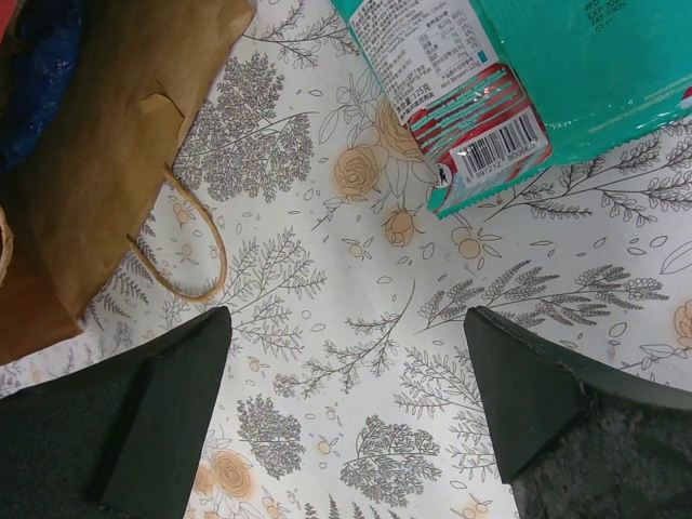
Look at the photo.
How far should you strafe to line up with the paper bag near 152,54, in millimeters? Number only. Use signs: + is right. -135
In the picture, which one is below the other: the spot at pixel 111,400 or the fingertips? the spot at pixel 111,400
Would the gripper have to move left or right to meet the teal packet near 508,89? right
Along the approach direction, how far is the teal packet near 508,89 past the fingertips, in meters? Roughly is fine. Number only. 0.08
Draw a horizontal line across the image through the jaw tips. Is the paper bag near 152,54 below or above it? above
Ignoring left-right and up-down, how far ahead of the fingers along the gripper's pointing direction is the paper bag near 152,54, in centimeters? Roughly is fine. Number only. 21
